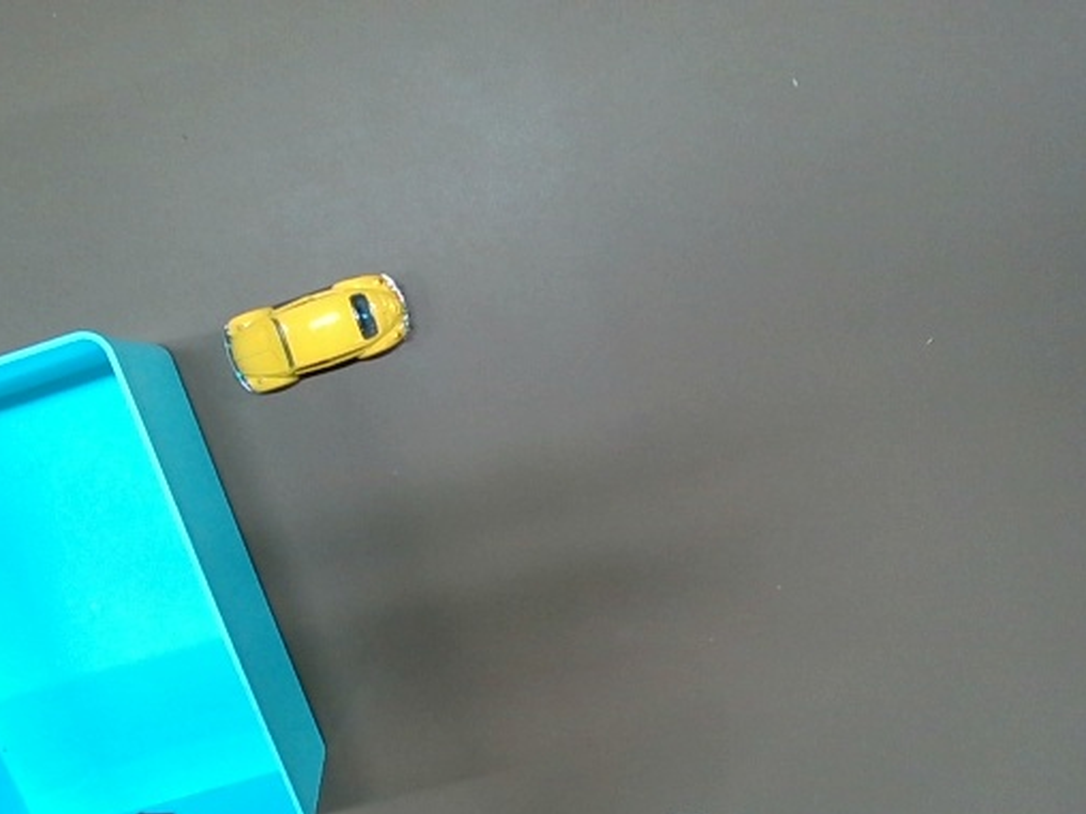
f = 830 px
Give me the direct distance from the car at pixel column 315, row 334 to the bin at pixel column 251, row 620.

176mm.

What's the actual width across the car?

42mm.

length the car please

109mm.

